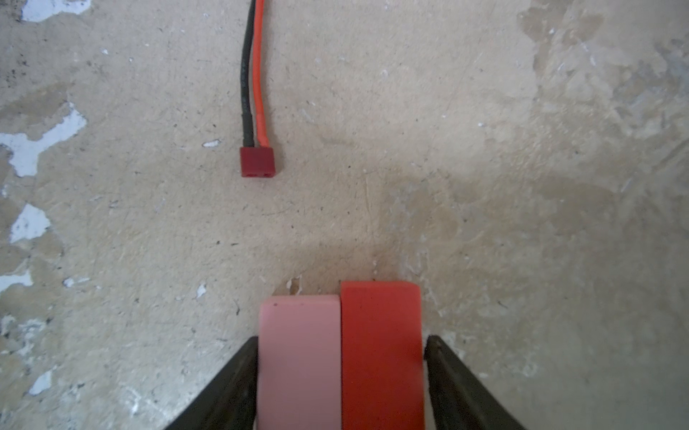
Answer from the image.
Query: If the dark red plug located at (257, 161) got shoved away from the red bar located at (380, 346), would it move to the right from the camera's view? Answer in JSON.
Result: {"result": "no"}
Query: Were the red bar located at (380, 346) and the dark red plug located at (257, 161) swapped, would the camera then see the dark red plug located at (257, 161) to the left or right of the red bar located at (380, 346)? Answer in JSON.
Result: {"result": "right"}
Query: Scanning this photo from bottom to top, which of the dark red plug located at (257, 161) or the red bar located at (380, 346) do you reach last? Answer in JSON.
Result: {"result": "the dark red plug"}
